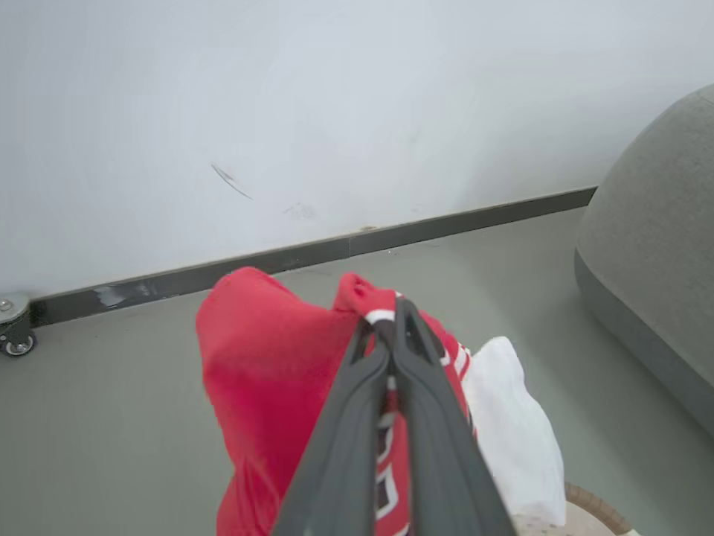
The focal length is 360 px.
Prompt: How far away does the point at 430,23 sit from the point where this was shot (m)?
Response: 0.45 metres

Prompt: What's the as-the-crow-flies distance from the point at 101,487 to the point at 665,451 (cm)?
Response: 65 centimetres

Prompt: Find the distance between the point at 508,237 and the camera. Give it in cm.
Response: 69 centimetres

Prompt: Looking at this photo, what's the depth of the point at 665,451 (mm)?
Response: 381 millimetres

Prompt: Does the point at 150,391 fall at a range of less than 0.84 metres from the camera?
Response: Yes

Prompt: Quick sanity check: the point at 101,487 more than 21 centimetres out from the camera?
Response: Yes

